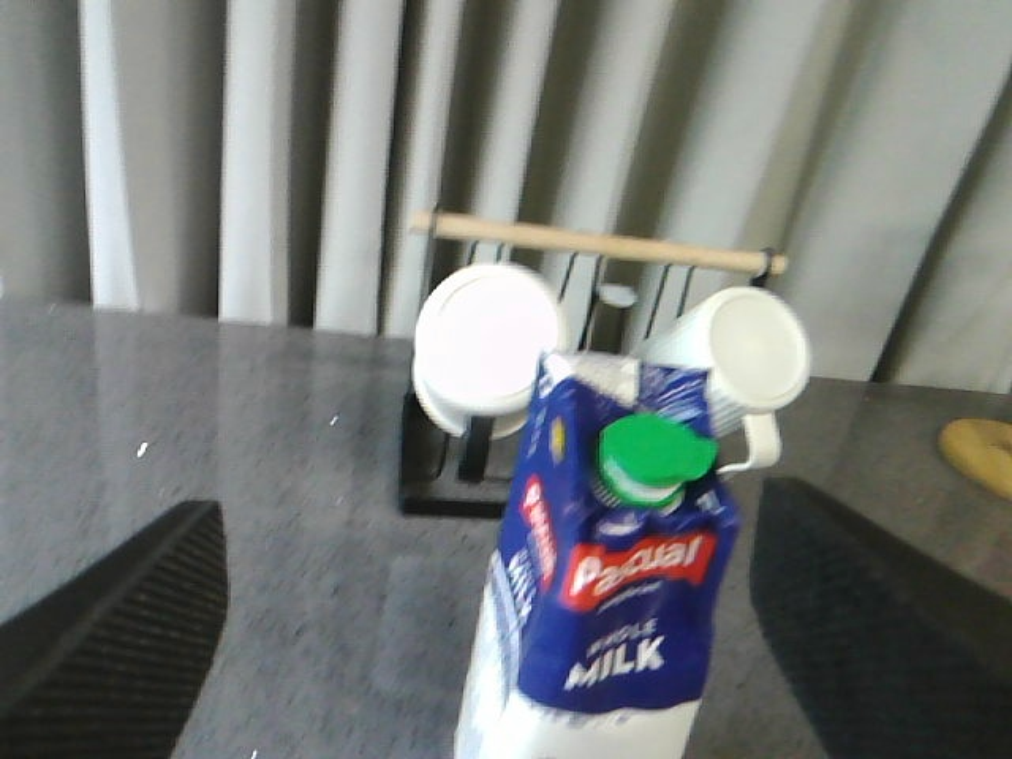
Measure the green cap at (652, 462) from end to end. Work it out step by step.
Real size ≈ 3.2 cm
Edges: (599, 445), (698, 478)
Apparent size = sqrt((698 - 599)^2 + (478 - 445)^2) = 104 px
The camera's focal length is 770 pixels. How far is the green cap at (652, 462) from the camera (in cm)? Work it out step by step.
Distance = focal length * real size / apparent size = 770 * 3.2 / 104 = 23.7 cm
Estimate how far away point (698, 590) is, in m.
0.256
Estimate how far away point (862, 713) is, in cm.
7.8
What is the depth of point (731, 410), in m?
0.443
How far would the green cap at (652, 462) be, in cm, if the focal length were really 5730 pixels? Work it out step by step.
Distance = focal length * real size / apparent size = 5730 * 3.2 / 104 = 176.3 cm
